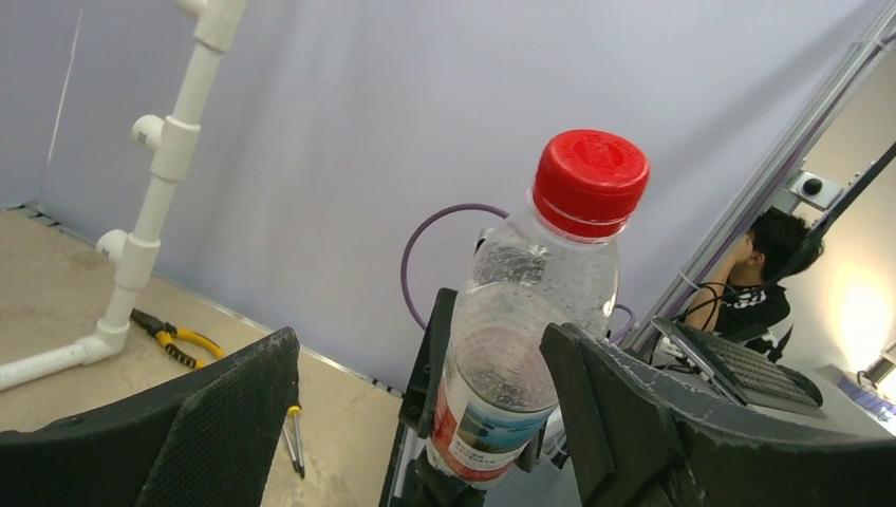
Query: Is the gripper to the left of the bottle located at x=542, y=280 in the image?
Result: yes
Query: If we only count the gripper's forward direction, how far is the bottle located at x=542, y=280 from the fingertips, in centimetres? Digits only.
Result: 1.9
